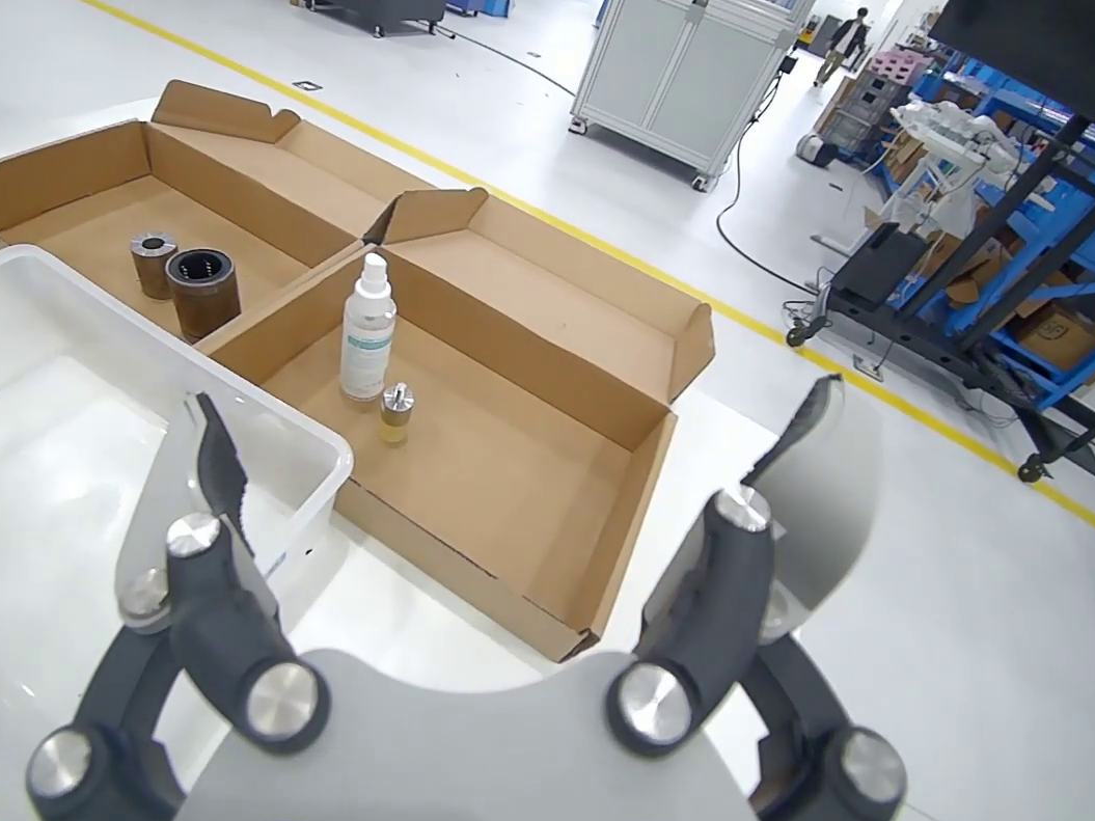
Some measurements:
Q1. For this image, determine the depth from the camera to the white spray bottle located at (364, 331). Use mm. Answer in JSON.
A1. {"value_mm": 378}

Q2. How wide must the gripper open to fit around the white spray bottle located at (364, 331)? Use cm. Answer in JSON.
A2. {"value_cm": 4.0}

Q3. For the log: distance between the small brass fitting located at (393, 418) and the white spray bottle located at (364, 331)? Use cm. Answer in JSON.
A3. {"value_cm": 7.3}

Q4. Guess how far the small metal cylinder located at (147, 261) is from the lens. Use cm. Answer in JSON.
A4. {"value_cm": 42.8}

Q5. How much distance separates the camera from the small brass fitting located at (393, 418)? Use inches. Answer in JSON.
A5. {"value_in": 15.5}

